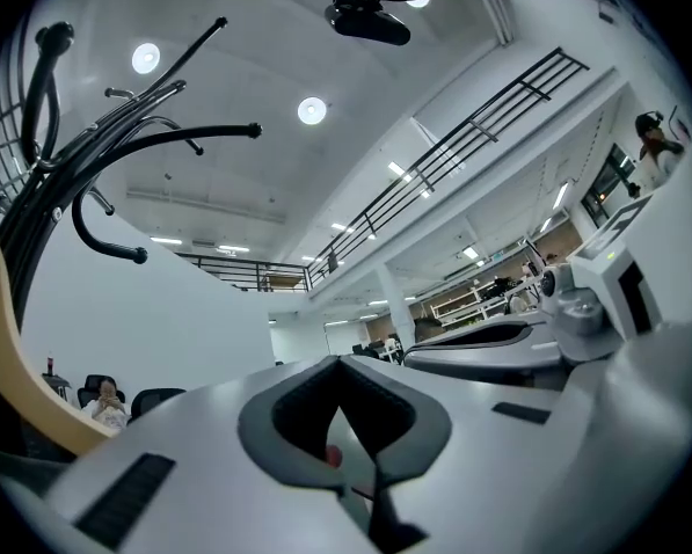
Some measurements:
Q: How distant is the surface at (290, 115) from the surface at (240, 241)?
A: 4.77 m
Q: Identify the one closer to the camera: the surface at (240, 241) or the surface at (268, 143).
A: The surface at (268, 143)
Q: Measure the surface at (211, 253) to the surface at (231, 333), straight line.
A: 5.65 m
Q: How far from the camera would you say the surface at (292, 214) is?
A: 5.97 m
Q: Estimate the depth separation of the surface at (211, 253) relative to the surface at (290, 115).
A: 2.69 m
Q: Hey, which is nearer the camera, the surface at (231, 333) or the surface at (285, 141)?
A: The surface at (231, 333)
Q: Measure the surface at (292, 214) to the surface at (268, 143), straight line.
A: 2.71 m
